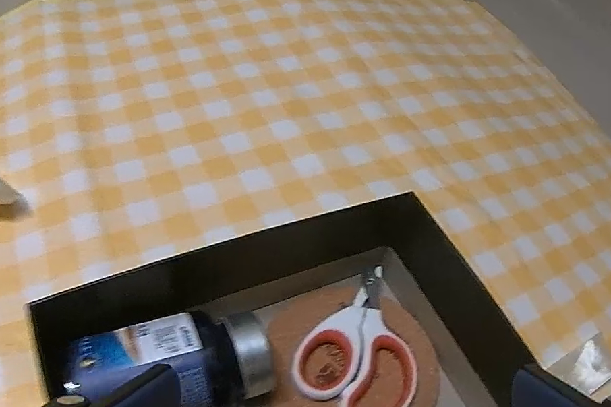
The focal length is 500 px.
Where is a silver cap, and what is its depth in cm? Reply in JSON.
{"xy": [244, 330], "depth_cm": 21.9}
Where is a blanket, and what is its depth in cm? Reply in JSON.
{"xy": [154, 123], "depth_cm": 34.8}
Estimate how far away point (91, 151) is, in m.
0.32
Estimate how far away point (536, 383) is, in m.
0.12
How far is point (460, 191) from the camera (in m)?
0.37
